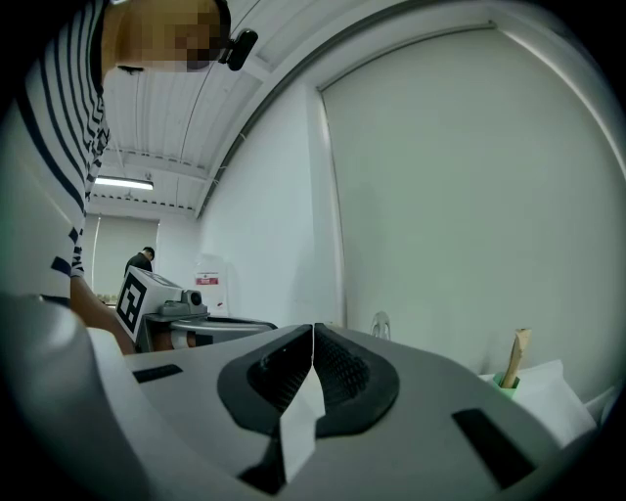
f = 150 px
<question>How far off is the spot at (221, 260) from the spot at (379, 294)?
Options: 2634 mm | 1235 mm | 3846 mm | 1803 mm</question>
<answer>1235 mm</answer>
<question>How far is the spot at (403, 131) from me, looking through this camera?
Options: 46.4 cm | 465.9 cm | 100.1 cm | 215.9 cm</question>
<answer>46.4 cm</answer>
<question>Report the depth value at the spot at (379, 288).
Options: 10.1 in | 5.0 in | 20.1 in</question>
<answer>20.1 in</answer>
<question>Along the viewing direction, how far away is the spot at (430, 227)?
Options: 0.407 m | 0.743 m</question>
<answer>0.407 m</answer>
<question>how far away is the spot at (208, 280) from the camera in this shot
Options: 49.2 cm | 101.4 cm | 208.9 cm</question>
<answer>101.4 cm</answer>
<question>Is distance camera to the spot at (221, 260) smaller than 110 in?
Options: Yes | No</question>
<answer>Yes</answer>
